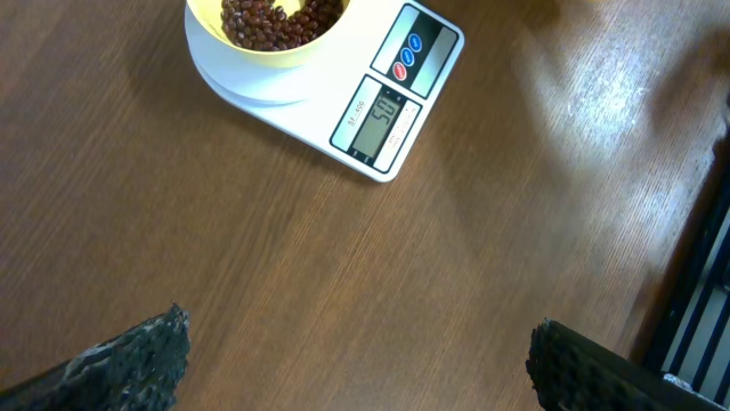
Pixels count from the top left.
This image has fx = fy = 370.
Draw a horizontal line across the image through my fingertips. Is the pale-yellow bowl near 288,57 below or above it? above
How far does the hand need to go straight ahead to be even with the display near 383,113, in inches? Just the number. 9.5
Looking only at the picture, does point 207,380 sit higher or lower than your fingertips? lower
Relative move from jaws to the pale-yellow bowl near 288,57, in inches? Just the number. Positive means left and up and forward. (2.2, 2.0, 8.3)
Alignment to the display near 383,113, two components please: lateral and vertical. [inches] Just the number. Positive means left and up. (-0.6, 0.2)
